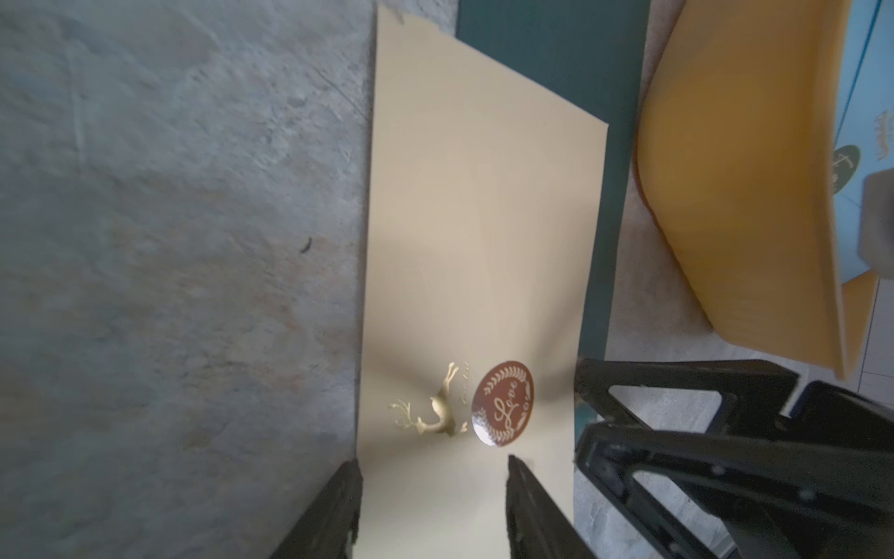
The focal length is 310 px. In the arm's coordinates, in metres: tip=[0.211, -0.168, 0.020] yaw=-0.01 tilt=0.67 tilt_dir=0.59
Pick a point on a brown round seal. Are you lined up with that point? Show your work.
Brown round seal: pixel (502, 401)
Going straight down, the gripper lands at: (416, 445)
Gap right in the picture: about 0.039 m
Gap up in the picture: about 0.004 m
Picture right, in the arm's axes = (cos(yaw), sin(yaw)) = (cos(-0.01), sin(-0.01)) = (1.000, -0.010)
Picture up, in the arm's axes = (-sin(yaw), cos(yaw)) = (0.010, 1.000)
Move = gap right * picture right + gap up * picture up = 0.039 * (1.000, -0.010) + 0.004 * (0.010, 1.000) = (0.039, 0.004) m
Goal = tip + move = (0.211, -0.168) + (0.039, 0.004) = (0.250, -0.164) m
Length of the move = sqrt(0.039^2 + 0.004^2) = 0.039 m
Lined up (within 0.02 m)? 0.039 >= 0.02, so no
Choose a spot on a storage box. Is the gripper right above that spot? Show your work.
Storage box: pixel (725, 193)
Going straight down, the gripper lands at: (416, 445)
Gap right in the picture: about 0.126 m
Gap up in the picture: about 0.084 m
Picture right, in the arm's axes = (cos(yaw), sin(yaw)) = (cos(-0.01), sin(-0.01)) = (1.000, -0.010)
Picture up, in the arm's axes = (-sin(yaw), cos(yaw)) = (0.010, 1.000)
Move = gap right * picture right + gap up * picture up = 0.126 * (1.000, -0.010) + 0.084 * (0.010, 1.000) = (0.127, 0.083) m
Goal = tip + move = (0.211, -0.168) + (0.127, 0.083) = (0.338, -0.085) m
Length of the move = sqrt(0.127^2 + 0.083^2) = 0.152 m
Lined up (within 0.02 m)? 0.152 >= 0.02, so no
